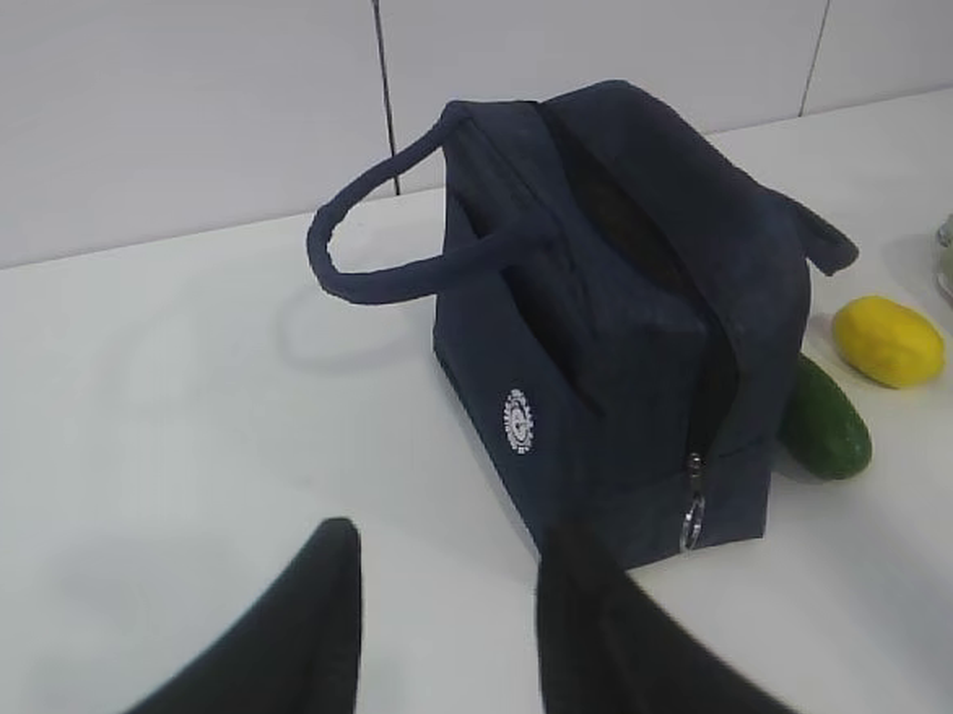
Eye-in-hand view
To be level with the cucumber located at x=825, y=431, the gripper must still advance 324mm.
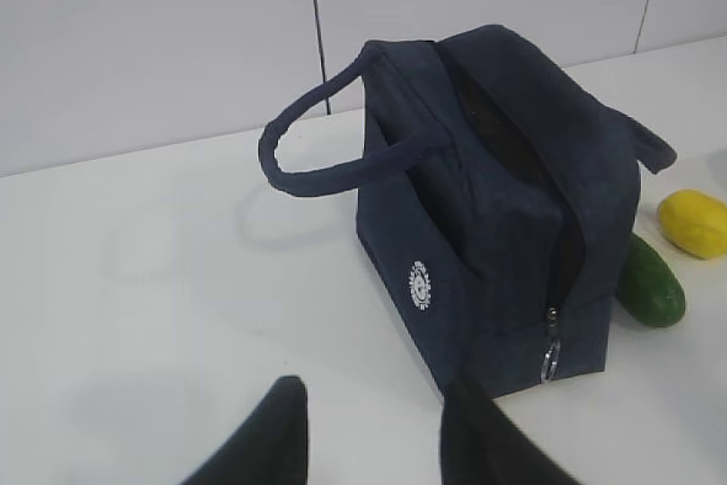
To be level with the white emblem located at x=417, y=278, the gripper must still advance 298mm.
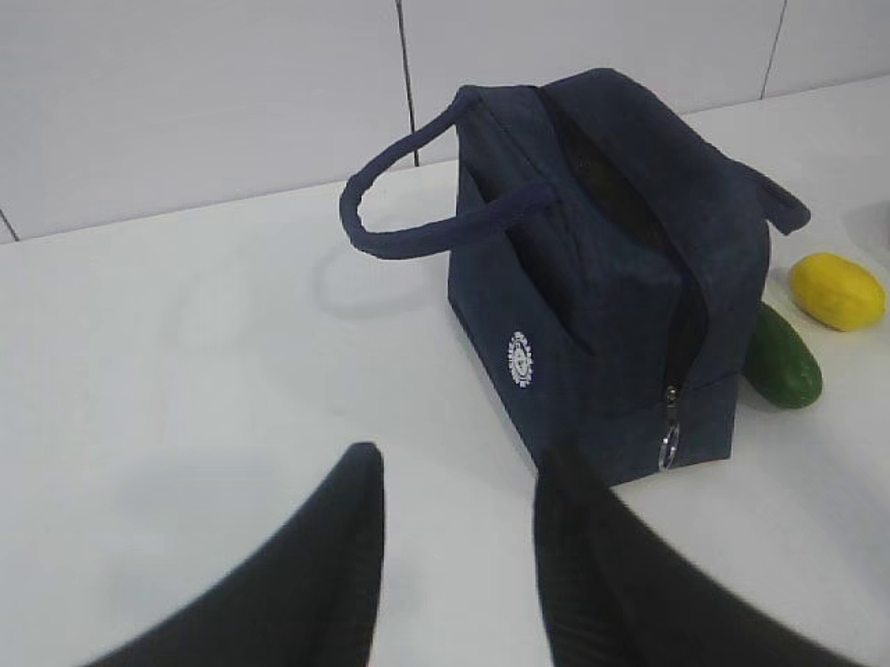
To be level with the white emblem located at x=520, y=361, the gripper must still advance 290mm.
